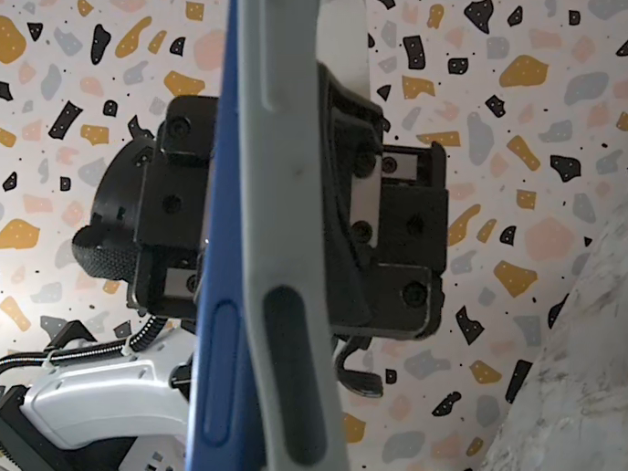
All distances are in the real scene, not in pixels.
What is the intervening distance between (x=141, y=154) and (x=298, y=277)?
0.223m

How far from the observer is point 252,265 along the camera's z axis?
76 mm

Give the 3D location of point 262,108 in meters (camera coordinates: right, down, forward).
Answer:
(-0.007, -0.015, 0.080)

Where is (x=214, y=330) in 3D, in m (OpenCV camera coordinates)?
(-0.013, 0.012, 0.080)

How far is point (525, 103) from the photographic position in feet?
2.657

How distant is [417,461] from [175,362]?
54.0cm

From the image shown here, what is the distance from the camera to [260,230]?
7.7 cm

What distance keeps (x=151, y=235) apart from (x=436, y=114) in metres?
0.672

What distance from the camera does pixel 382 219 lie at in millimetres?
196

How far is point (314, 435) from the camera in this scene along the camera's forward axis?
0.078 metres

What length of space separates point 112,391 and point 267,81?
0.345 meters

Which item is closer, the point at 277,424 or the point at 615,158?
the point at 277,424

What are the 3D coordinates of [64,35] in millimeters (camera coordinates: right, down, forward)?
(-342, -257, 851)

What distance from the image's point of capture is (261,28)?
0.082 meters

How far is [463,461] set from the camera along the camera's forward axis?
79.8 cm

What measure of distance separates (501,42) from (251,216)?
0.815m

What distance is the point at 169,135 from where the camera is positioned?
19.9cm

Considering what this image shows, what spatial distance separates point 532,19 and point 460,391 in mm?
468

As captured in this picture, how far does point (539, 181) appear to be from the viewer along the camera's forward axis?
805 mm
